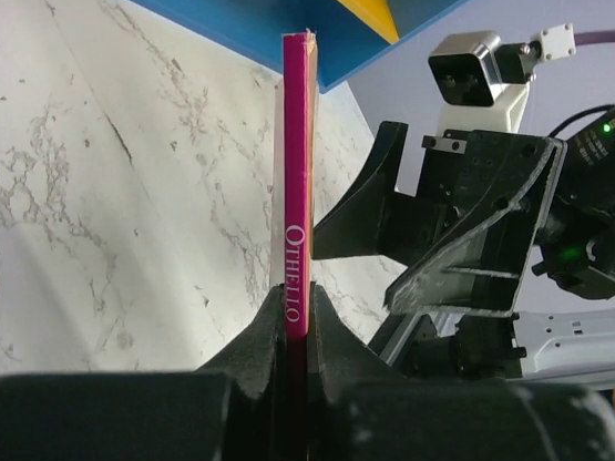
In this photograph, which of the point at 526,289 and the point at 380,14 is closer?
the point at 380,14

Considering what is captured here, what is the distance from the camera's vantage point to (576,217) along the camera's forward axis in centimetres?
32.5

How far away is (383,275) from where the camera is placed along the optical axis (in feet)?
2.123

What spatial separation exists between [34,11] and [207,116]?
17.0 centimetres

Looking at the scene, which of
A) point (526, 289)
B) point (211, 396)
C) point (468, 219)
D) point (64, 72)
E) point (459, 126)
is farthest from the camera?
point (526, 289)

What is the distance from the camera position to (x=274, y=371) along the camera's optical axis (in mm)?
77

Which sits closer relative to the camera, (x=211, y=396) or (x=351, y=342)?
(x=211, y=396)

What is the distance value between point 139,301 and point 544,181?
285mm

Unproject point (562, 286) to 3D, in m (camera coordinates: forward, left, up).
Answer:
(0.355, -0.209, -0.046)

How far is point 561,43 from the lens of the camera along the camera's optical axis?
0.264 meters

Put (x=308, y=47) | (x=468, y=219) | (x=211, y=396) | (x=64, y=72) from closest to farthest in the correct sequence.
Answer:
(x=211, y=396) < (x=308, y=47) < (x=468, y=219) < (x=64, y=72)

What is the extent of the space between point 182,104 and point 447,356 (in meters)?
0.447

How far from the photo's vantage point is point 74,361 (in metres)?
0.277

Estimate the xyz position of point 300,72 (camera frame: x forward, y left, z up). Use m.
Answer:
(0.088, 0.001, 0.032)

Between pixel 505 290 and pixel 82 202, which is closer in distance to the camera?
pixel 505 290

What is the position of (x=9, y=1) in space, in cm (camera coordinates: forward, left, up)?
(32.7, 22.6, 17.4)

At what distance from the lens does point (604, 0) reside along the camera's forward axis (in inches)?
24.92

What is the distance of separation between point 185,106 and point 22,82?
0.151m

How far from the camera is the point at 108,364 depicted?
293 mm

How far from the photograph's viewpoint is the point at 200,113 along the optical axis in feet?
1.478

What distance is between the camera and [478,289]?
25.3cm

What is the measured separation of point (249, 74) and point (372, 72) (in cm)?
34.4

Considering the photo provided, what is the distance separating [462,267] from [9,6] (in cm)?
37.5
